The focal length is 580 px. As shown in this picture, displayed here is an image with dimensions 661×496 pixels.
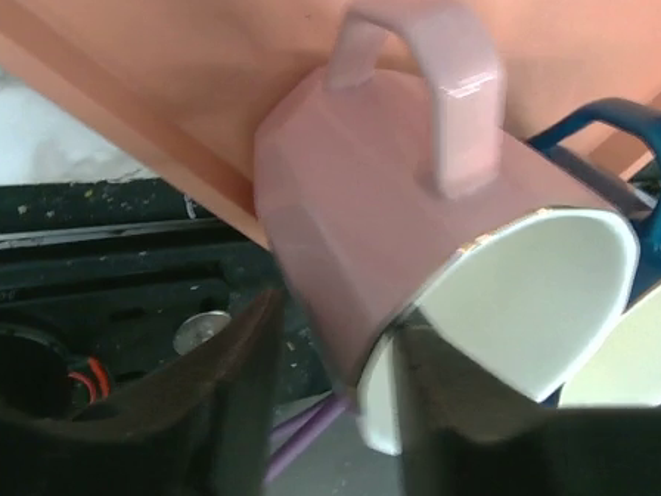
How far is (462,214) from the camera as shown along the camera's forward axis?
4.80 inches

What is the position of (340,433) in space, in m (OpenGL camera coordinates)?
(0.007, -0.126, -0.399)

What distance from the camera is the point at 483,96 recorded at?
108mm

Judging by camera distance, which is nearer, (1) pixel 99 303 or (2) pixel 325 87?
(2) pixel 325 87

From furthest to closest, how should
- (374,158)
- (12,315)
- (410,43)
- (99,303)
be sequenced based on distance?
(99,303), (12,315), (374,158), (410,43)

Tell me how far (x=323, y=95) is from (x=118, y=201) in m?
0.098

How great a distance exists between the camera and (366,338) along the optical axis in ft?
0.405

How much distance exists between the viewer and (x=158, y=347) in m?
0.279

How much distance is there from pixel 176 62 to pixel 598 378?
0.193m

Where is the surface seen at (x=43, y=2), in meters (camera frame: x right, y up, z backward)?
(-0.078, 0.067, -0.158)

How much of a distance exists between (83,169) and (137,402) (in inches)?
5.98

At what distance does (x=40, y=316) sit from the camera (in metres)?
0.238

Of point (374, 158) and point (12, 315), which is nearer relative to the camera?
point (374, 158)

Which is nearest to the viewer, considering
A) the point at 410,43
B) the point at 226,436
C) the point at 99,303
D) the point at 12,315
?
the point at 226,436

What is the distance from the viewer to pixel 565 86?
10.08 inches

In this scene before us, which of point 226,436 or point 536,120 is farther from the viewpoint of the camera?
point 536,120

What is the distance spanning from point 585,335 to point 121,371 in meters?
0.210

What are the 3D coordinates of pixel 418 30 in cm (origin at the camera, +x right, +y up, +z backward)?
(1.7, 4.2, -10.8)

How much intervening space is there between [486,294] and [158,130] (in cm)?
11.3

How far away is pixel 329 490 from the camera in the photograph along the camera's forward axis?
44.5 cm

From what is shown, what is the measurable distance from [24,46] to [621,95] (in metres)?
0.257

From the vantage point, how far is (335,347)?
0.443 feet

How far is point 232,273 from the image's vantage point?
269 millimetres
